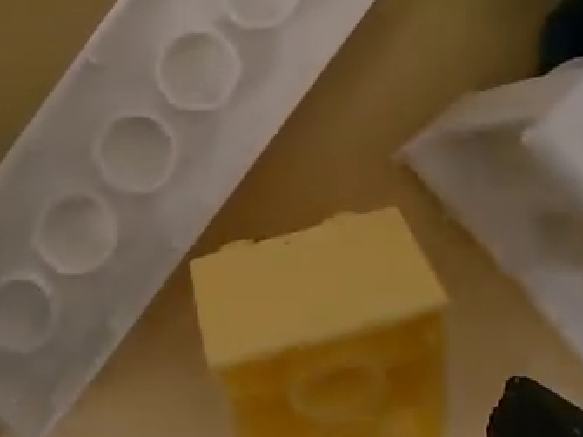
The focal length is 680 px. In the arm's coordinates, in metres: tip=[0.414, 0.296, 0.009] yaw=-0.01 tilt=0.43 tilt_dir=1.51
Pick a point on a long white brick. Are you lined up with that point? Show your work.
Long white brick: at (134, 145)
Going straight down, the gripper lands at: (213, 413)
Gap right in the picture ≈ -0.011 m
Gap up in the picture ≈ 0.038 m
Picture right, in the arm's axes = (cos(yaw), sin(yaw)) = (cos(-0.01), sin(-0.01)) = (1.000, -0.010)
Picture up, in the arm's axes = (-sin(yaw), cos(yaw)) = (0.010, 1.000)
Move = gap right × picture right + gap up × picture up = -0.011 × (1.000, -0.010) + 0.038 × (0.010, 1.000) = (-0.011, 0.038) m
Target = tip + move = (0.414, 0.296) + (-0.011, 0.038) = (0.403, 0.334) m
Distance to move = √((-0.011)² + 0.038²) = 0.040 m
Lined up (within 0.02 m)? 0.040 ≥ 0.02, so no
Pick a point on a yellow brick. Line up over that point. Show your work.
Yellow brick: at (343, 397)
Going straight down, the gripper lands at: (213, 413)
Gap right in the picture ≈ 0.019 m
Gap up in the picture ≈ 0.001 m
Picture right, in the arm's axes = (cos(yaw), sin(yaw)) = (cos(-0.01), sin(-0.01)) = (1.000, -0.010)
Picture up, in the arm's axes = (-sin(yaw), cos(yaw)) = (0.010, 1.000)
Move = gap right × picture right + gap up × picture up = 0.019 × (1.000, -0.010) + 0.001 × (0.010, 1.000) = (0.019, 0.001) m
Target = tip + move = (0.414, 0.296) + (0.019, 0.001) = (0.433, 0.297) m
Distance to move = √(0.019² + 0.001²) = 0.019 m
Lined up before the move (within 0.02 m)? 0.019 < 0.02, so yes
